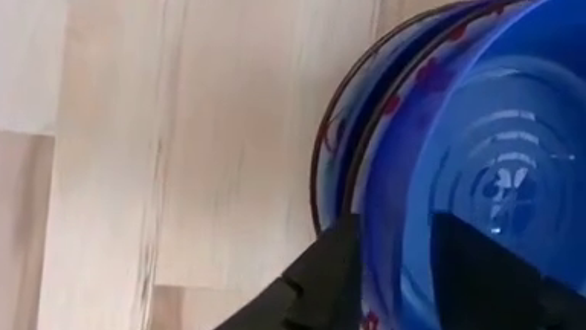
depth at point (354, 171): 0.120 meters
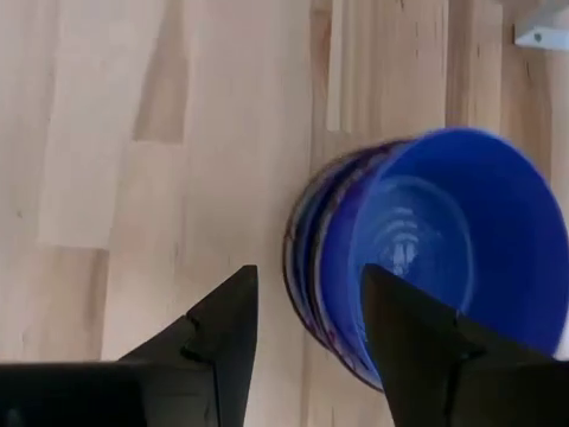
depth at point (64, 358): 0.224 meters
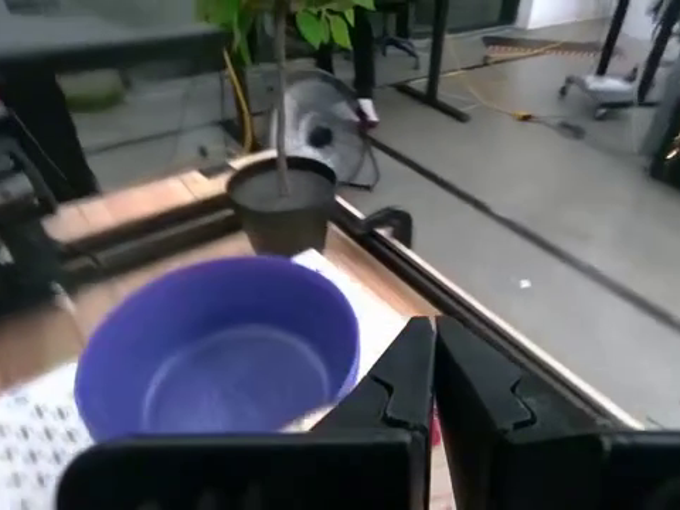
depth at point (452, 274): 1.854 meters
